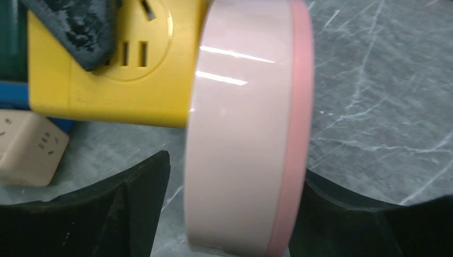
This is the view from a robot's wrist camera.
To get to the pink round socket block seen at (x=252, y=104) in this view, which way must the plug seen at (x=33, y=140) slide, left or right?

Right

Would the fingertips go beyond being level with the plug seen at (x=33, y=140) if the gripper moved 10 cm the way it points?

Yes

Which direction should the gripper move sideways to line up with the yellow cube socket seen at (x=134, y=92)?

Left

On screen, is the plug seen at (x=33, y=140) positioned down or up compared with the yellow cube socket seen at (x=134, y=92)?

Down

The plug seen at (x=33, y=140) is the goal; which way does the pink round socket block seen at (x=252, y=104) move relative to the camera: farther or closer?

Farther

